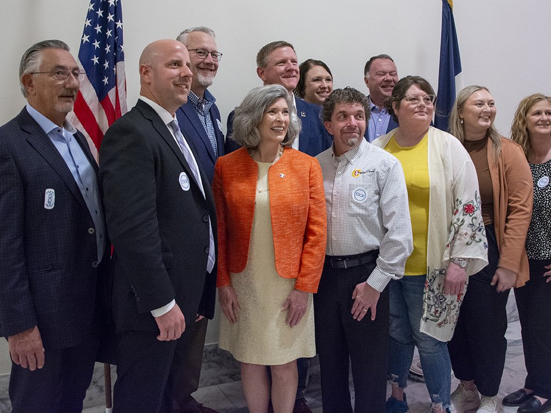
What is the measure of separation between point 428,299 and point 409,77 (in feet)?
3.67

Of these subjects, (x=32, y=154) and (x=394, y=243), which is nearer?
(x=32, y=154)

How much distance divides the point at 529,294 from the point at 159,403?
2.18 m

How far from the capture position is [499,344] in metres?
2.55

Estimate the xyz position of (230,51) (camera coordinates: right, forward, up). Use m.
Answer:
(-0.30, 3.20, 1.03)

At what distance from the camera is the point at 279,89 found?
7.00 ft

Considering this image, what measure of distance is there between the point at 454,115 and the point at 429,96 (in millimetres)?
416

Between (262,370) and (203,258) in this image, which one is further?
(262,370)

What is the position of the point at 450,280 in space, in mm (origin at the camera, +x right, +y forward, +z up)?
(847, 2329, -358)

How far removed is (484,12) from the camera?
4.20 meters

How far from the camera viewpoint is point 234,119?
2.19 m

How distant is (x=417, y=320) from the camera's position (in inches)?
95.9

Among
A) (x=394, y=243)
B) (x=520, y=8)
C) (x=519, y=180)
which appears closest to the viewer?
(x=394, y=243)

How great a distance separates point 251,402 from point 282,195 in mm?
995

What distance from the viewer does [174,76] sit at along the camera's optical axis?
185cm

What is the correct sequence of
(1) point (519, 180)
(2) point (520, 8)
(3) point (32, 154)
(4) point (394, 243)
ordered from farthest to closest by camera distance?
1. (2) point (520, 8)
2. (1) point (519, 180)
3. (4) point (394, 243)
4. (3) point (32, 154)

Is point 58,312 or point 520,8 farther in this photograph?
point 520,8

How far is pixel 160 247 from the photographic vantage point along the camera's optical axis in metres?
1.69

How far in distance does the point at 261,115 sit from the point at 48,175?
89 centimetres

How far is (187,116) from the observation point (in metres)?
2.44

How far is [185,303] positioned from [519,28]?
4.14m

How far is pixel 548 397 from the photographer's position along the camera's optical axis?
2799mm

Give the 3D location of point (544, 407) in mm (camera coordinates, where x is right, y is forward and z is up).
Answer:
(1565, 2791, -1171)
